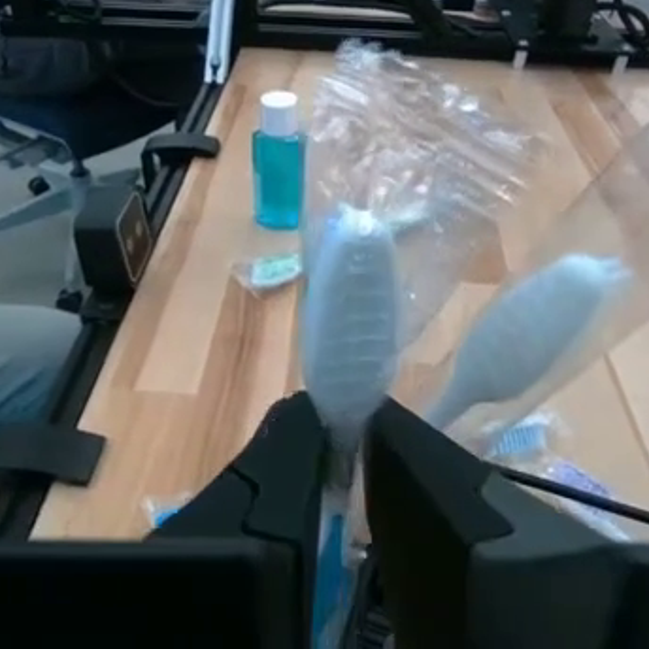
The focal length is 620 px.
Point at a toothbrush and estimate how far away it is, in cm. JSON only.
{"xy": [536, 319], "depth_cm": 10.9}
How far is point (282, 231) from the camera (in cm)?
42.5
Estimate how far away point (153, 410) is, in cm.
30.6
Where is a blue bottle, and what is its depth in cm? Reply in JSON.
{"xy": [276, 138], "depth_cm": 38.3}
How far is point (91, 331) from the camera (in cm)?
34.9
